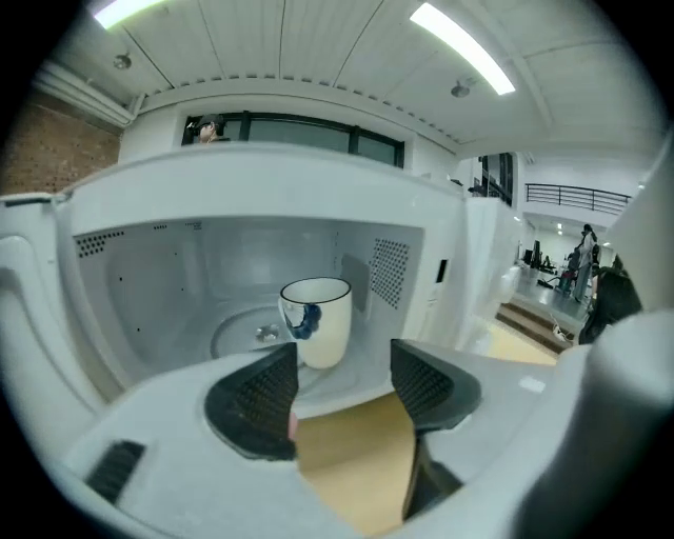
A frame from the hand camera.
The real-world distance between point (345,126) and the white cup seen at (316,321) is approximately 297 centimeters.
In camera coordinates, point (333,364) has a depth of 18 centimeters.
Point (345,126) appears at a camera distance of 203 centimeters.
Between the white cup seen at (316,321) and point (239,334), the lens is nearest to the white cup seen at (316,321).
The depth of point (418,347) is 7 centimeters.
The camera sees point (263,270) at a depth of 34 centimeters.
